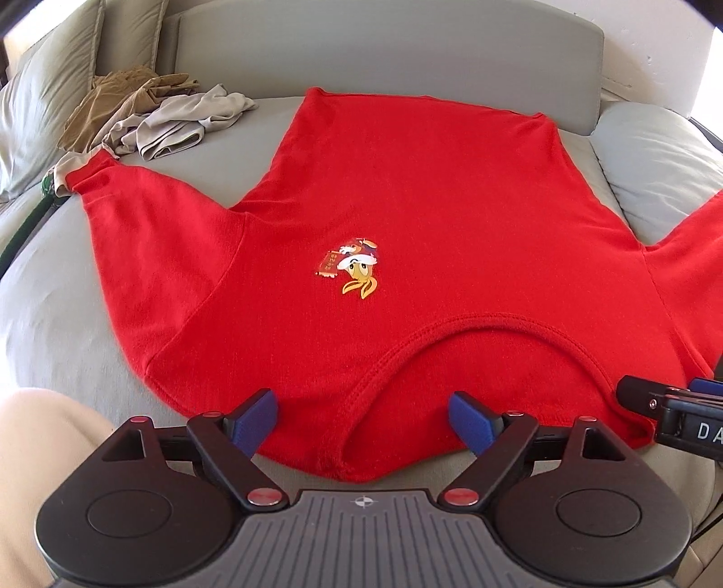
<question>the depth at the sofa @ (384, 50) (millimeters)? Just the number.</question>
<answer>441</answer>
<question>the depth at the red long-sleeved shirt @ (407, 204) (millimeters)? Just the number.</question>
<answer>272</answer>
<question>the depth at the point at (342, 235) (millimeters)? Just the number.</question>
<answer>237</answer>
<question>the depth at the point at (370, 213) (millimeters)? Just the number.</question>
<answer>260</answer>
